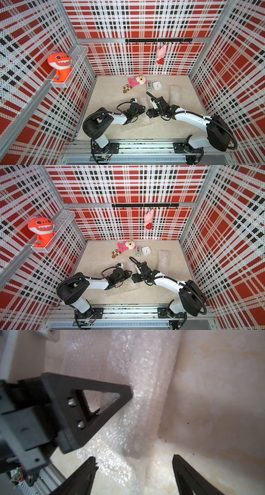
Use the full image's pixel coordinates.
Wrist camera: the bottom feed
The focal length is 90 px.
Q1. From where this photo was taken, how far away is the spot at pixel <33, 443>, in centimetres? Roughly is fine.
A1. 7

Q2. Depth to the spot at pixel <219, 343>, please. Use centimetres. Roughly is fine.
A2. 14

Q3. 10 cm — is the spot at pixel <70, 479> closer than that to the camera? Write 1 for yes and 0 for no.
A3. 1

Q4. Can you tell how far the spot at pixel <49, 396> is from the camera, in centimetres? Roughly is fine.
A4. 8

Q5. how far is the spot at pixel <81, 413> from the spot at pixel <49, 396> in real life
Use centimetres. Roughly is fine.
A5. 3

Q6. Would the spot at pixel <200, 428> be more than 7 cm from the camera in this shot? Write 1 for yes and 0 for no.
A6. 1

